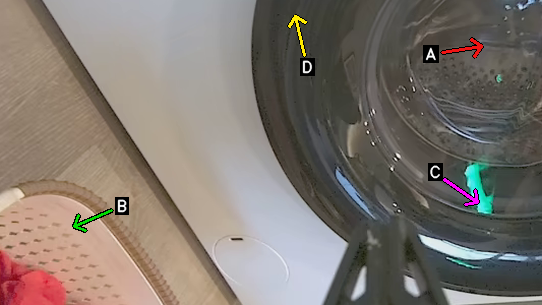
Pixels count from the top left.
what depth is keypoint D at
447 mm

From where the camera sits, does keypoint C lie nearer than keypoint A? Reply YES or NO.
NO

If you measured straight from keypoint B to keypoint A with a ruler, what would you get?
389 mm

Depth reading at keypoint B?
461 mm

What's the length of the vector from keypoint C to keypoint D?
271 mm

